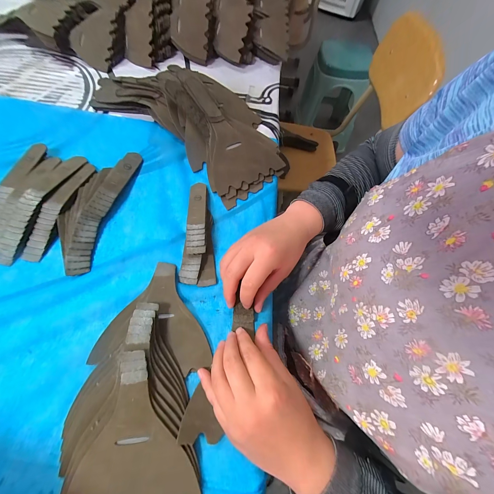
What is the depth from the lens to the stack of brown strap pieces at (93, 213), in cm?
32.5
